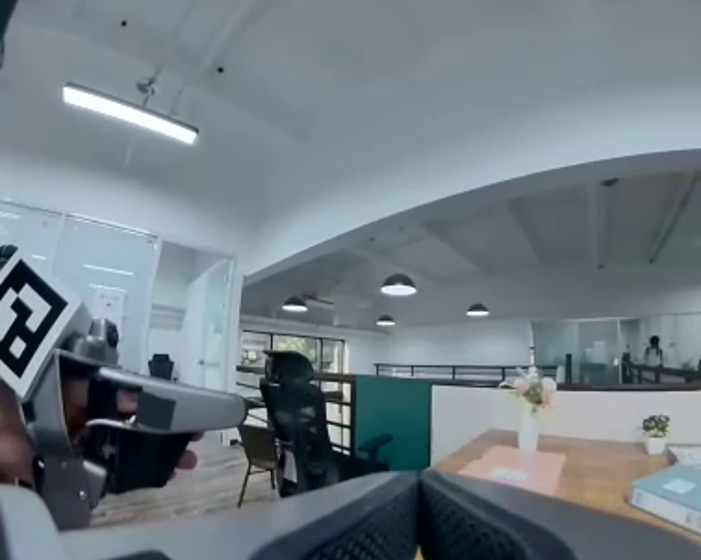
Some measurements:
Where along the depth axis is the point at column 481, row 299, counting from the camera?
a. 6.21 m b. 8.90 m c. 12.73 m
a
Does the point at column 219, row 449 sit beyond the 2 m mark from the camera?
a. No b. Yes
b
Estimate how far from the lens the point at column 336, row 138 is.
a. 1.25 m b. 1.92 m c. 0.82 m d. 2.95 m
d
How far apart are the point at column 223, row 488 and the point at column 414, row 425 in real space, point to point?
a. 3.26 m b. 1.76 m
b
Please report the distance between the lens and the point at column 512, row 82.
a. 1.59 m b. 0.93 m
a
